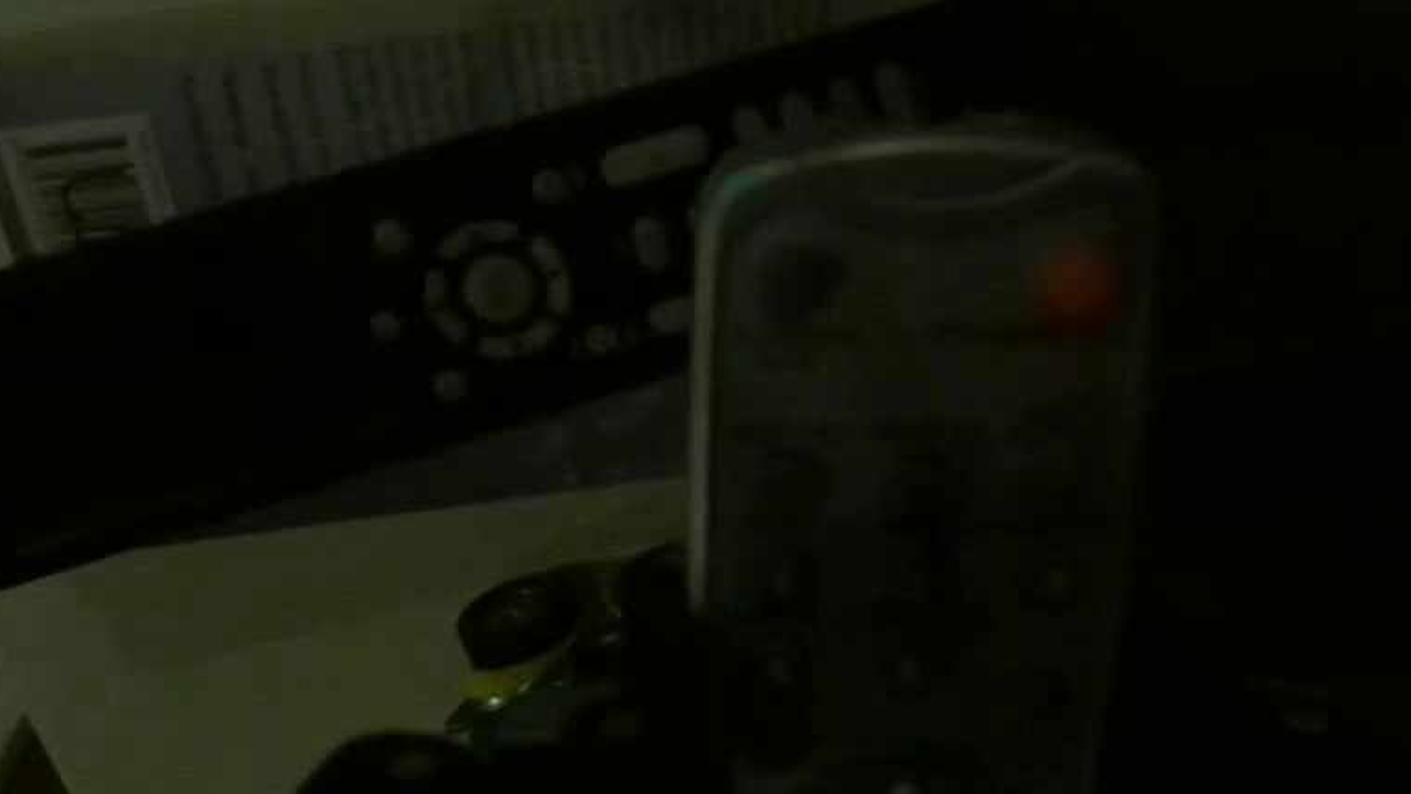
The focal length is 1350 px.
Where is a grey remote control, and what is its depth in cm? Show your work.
Pixel: (925, 256)
Edge pixels: (693, 531), (1128, 543)
Size in the image = sqrt((1128 - 693)^2 + (543 - 531)^2) = 435 px
Physical size ≈ 4.7 cm
Depth = focal length * physical size / size in the image = 1350 * 4.7 / 435 = 14.6 cm
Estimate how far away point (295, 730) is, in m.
0.36
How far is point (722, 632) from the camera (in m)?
0.15
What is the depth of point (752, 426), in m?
0.15
